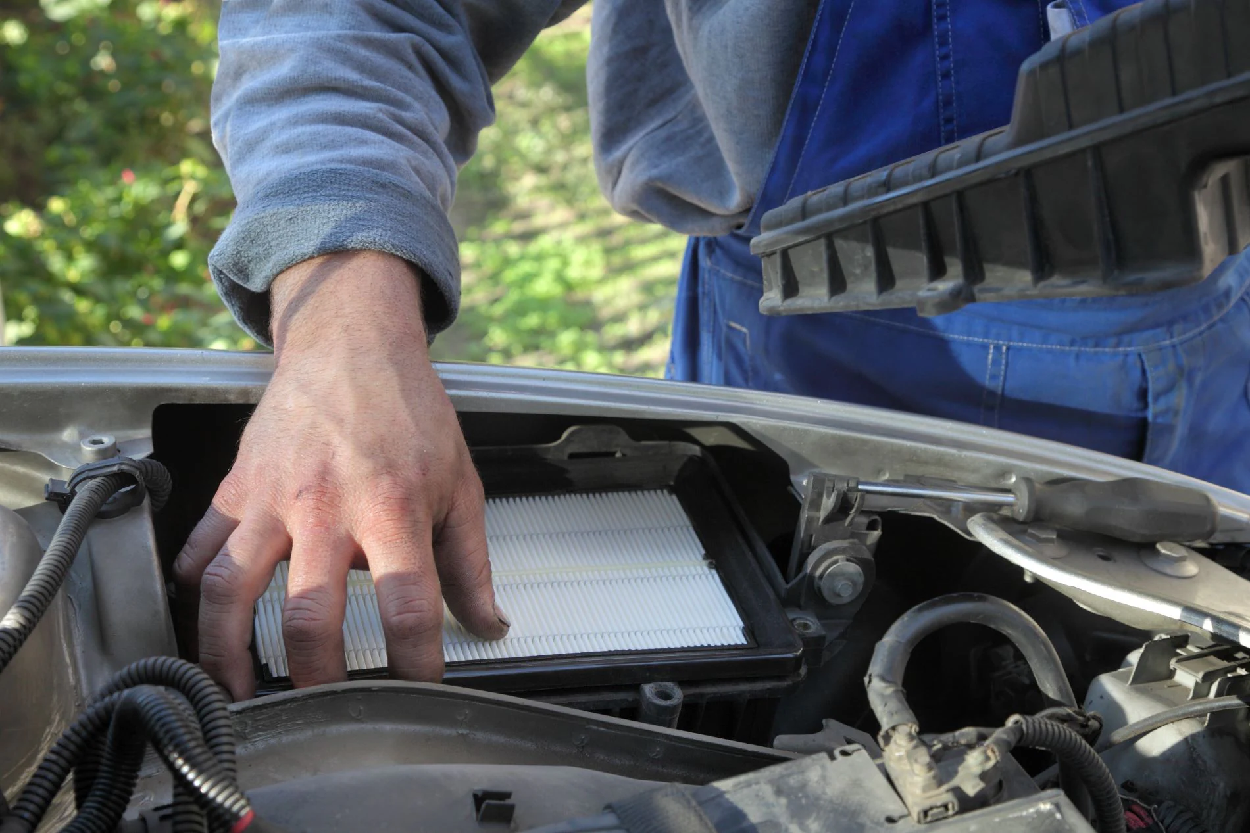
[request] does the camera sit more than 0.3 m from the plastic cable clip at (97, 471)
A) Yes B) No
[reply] A) Yes
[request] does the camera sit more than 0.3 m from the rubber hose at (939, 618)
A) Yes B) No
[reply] A) Yes
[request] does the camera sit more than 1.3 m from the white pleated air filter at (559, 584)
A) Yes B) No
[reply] B) No
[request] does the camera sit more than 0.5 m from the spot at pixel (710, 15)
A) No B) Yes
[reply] B) Yes
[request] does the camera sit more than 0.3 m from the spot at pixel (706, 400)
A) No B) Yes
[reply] B) Yes
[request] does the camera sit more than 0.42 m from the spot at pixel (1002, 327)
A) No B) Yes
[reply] B) Yes
